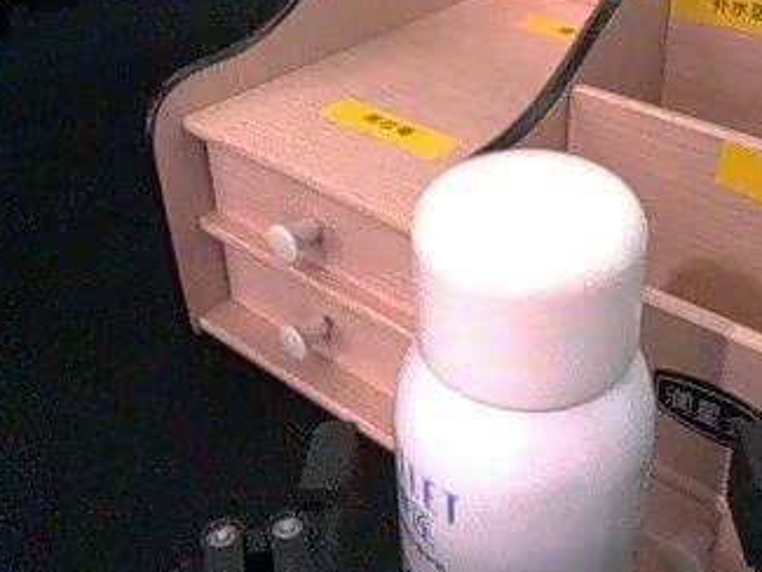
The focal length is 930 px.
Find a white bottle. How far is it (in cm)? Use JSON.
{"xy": [526, 402], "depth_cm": 13.5}
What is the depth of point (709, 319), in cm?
20.2
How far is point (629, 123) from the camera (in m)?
0.261
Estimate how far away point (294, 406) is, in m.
0.302
